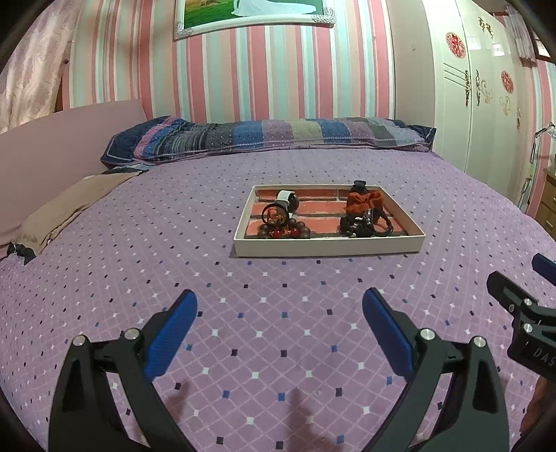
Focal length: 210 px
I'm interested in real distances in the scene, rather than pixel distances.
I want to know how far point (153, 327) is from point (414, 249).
386mm
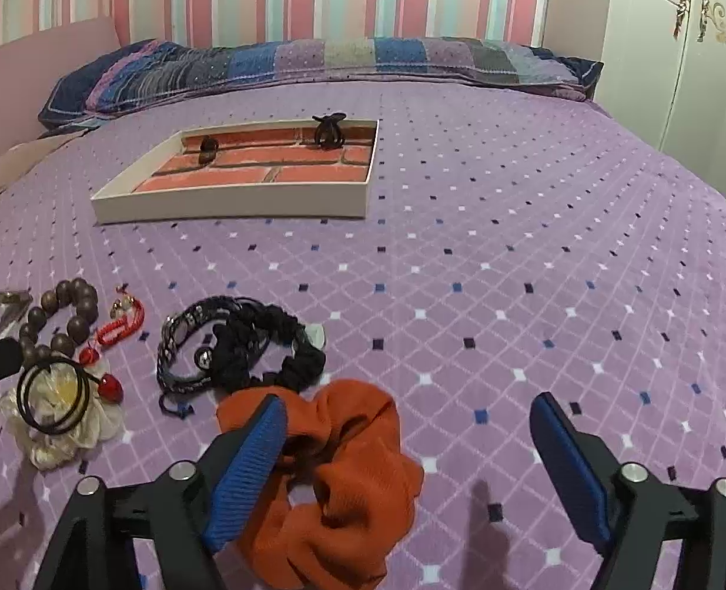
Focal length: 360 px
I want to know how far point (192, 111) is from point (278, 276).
837mm
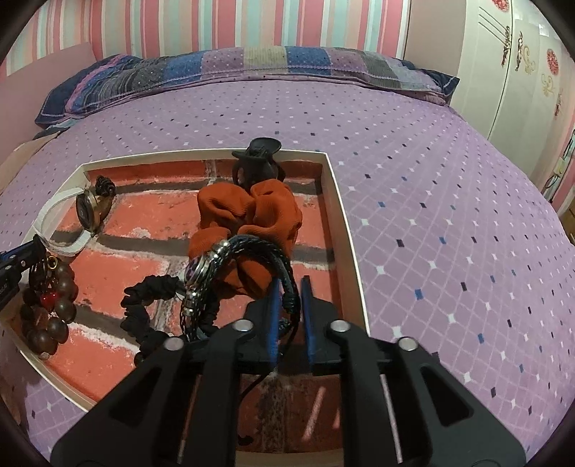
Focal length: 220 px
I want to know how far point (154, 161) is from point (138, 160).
24mm
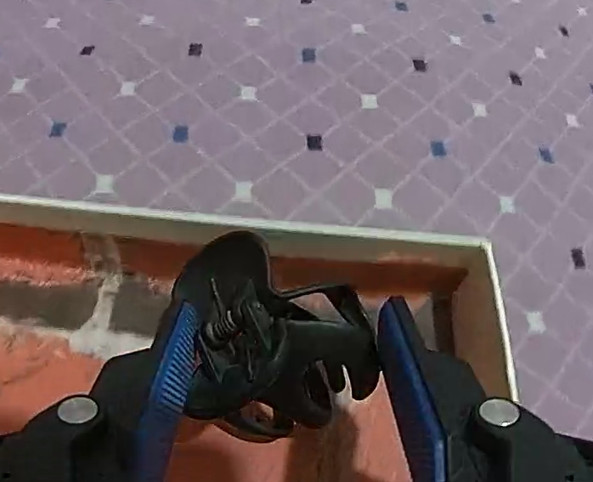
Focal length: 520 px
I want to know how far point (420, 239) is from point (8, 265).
137mm
